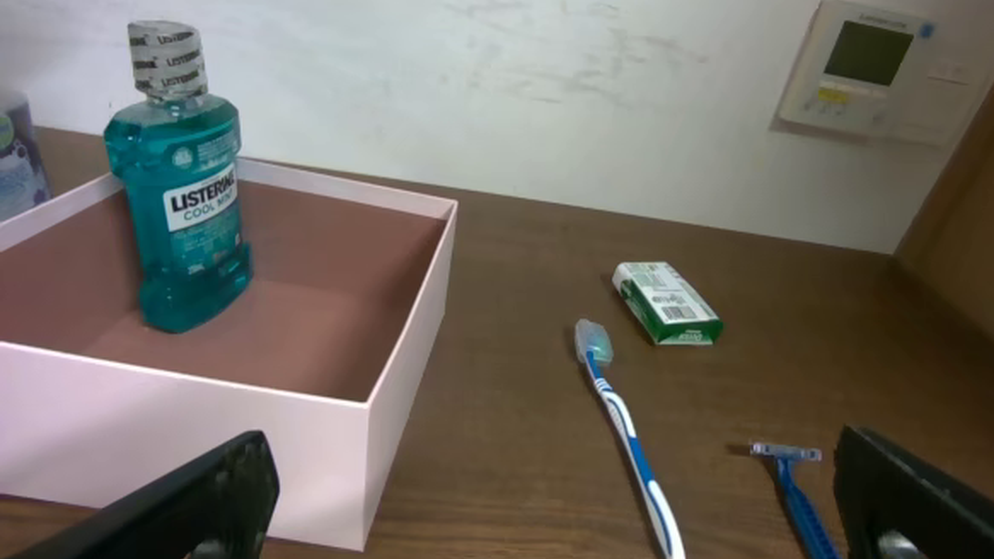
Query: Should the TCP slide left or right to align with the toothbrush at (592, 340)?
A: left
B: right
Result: B: right
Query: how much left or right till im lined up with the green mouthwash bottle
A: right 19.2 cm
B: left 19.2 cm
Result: B: left 19.2 cm
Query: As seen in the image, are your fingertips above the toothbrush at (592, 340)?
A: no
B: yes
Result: A: no
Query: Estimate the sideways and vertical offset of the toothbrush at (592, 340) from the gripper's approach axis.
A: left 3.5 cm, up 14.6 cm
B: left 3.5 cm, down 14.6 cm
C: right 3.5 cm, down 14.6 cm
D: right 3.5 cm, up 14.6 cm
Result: C: right 3.5 cm, down 14.6 cm
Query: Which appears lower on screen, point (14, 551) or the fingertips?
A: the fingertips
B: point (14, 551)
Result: B: point (14, 551)
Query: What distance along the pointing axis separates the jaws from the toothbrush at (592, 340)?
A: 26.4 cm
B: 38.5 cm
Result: A: 26.4 cm
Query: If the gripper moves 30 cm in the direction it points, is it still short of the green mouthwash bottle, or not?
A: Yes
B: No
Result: B: No
